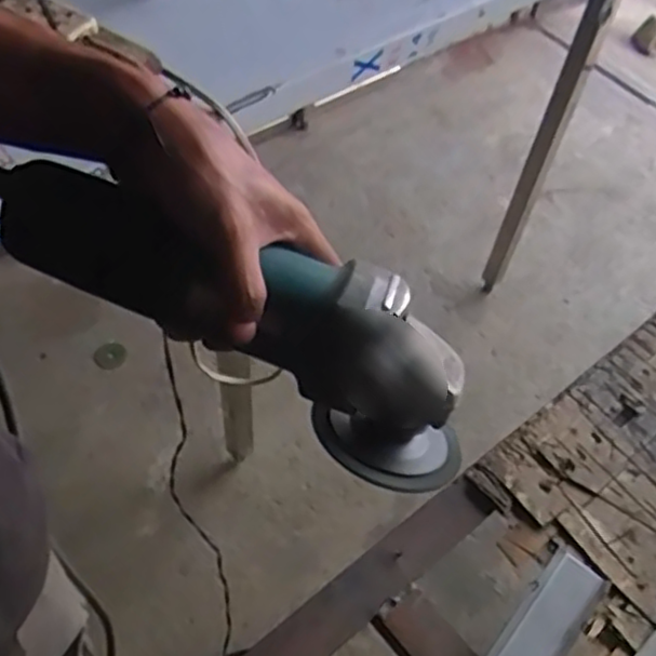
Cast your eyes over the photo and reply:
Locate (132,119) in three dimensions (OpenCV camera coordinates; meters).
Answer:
(-0.096, -0.102, 0.365)

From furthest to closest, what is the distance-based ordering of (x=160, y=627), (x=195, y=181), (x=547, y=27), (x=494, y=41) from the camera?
(x=547, y=27) → (x=494, y=41) → (x=160, y=627) → (x=195, y=181)

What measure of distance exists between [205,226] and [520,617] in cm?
34.3

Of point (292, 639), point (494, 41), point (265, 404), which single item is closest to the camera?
point (292, 639)

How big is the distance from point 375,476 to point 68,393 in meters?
1.197

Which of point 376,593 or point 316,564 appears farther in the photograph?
point 316,564

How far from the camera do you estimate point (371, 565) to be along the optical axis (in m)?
0.511

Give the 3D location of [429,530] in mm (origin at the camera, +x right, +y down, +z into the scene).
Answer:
(75, 149, 531)

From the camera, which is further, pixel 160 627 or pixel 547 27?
pixel 547 27

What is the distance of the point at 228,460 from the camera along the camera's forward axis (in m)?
1.381

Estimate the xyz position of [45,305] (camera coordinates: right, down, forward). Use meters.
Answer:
(-0.585, -0.045, 1.543)

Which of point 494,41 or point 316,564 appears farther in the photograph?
point 494,41

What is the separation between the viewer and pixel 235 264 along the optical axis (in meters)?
0.365

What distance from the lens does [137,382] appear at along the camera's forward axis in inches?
58.65

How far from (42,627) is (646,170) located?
1.945 metres

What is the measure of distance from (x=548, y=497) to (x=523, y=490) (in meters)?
0.019

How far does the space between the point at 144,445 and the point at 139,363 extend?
176mm

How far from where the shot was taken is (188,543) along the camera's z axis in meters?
1.293

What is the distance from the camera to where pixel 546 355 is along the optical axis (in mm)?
1619

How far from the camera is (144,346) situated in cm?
150.5

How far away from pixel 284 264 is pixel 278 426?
104.8 cm

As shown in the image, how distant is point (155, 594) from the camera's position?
125.7 centimetres

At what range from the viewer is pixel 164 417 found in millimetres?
1450
